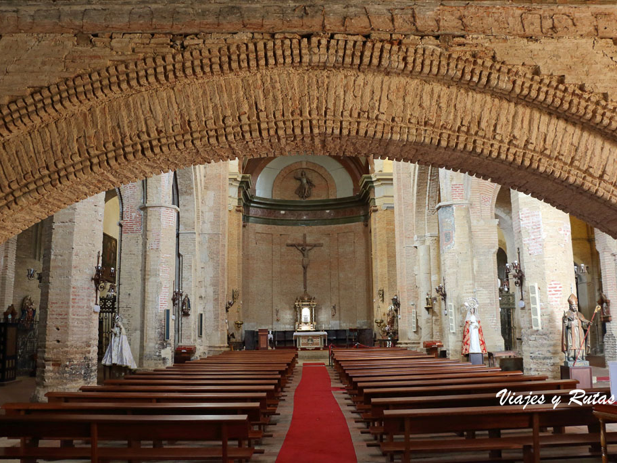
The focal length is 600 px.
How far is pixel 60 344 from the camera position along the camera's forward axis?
9.70 m

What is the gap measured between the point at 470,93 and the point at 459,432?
386 centimetres

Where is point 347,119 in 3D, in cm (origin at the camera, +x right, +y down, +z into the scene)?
(37, -108, 579)

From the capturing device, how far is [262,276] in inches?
1232

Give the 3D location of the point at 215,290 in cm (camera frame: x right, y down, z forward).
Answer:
(-324, 206, 2104)

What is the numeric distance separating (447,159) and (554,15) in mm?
1682

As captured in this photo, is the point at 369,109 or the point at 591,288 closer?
the point at 369,109

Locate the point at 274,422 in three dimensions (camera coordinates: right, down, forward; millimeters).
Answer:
(-493, 2732, 8598)

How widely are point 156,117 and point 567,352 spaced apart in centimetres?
838

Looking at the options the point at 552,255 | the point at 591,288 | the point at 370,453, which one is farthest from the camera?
the point at 591,288

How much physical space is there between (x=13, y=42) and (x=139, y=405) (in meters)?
3.65

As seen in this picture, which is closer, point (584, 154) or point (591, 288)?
point (584, 154)

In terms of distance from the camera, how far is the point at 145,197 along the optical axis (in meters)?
15.1

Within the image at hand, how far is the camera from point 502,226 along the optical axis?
84.0ft

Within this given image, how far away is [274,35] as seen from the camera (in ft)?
18.5

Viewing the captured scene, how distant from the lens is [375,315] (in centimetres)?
2721

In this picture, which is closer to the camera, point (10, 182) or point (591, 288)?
point (10, 182)

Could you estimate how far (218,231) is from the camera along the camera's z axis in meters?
21.0

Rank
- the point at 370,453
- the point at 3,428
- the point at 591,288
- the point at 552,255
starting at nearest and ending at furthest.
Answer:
the point at 3,428, the point at 370,453, the point at 552,255, the point at 591,288

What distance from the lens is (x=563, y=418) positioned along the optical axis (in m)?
5.87

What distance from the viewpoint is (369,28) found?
5.69 m

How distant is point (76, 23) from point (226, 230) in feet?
55.8

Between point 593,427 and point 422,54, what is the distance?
4185 mm
